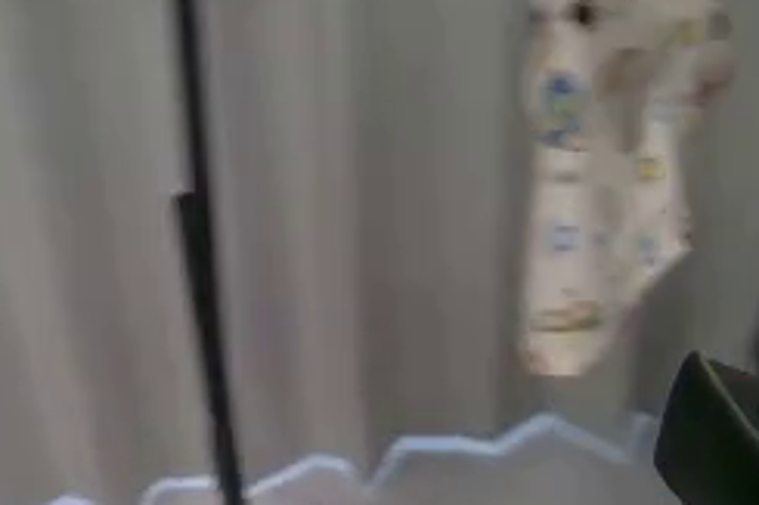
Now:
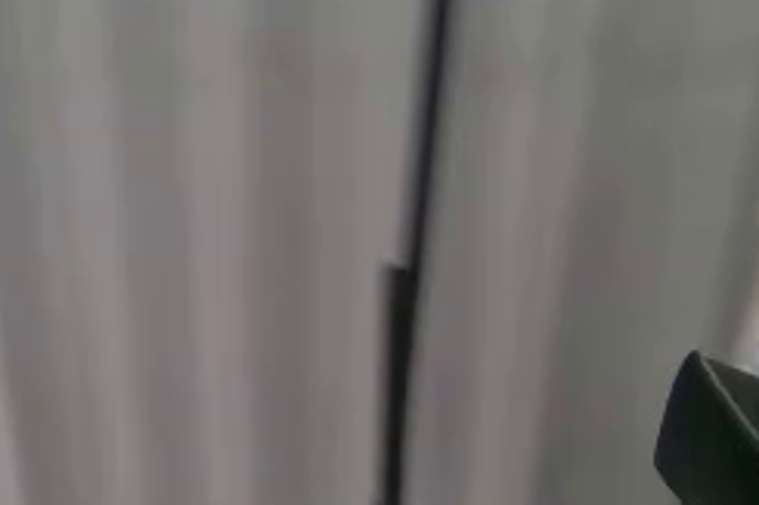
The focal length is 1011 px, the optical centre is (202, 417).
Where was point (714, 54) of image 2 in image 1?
out of view
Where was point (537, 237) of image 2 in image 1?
[325, 141]
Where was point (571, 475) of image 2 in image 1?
[397, 367]
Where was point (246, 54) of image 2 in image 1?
out of view
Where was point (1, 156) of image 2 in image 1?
out of view
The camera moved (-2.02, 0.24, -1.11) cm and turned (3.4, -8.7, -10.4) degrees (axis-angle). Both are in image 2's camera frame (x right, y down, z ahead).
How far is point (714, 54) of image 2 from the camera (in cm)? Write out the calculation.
Match in image 1: out of view, so can't triangulate
Depth by eye ≈ 122.3 cm
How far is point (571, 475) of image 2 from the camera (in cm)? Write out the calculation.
Match in image 1: (397, 367)
Lens distortion: small
With the camera's turn undone = (397, 367) rotated by (-3.4, 8.7, 10.4) degrees = (562, 478)
Parallax in x = 562 - 571 = -9 px, too small to triangulate
Depth by eye ≈ 154.5 cm
